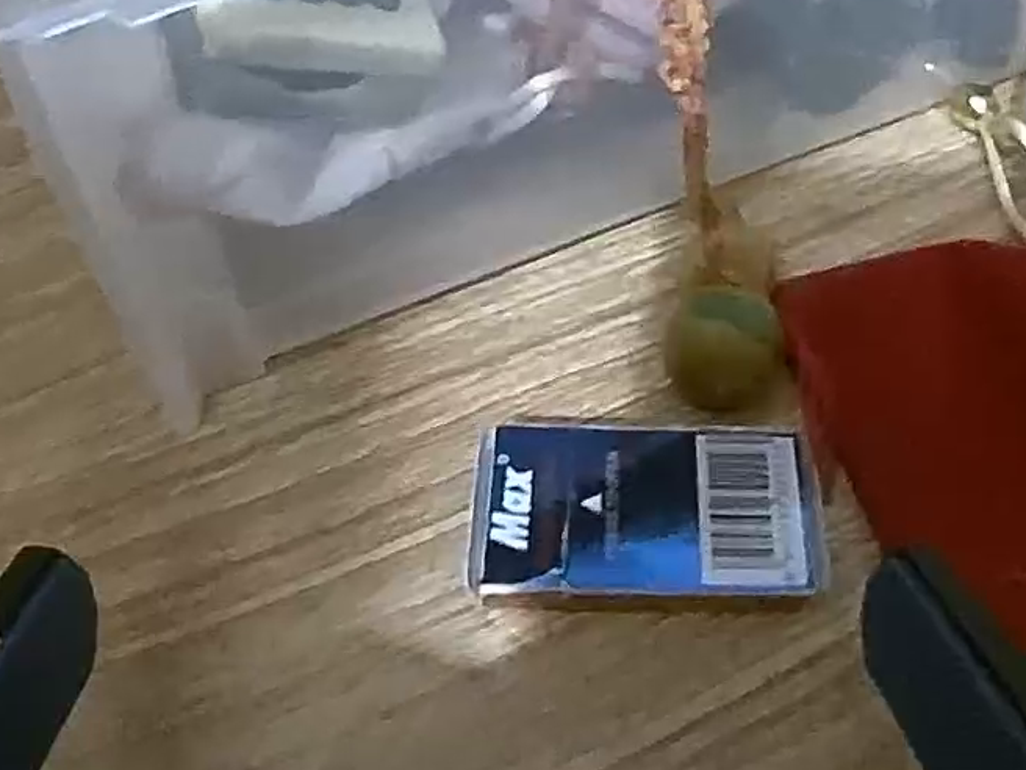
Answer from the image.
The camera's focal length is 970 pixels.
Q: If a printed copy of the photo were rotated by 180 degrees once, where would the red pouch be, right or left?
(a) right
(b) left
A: b
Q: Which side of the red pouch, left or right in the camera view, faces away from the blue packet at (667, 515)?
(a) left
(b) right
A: b
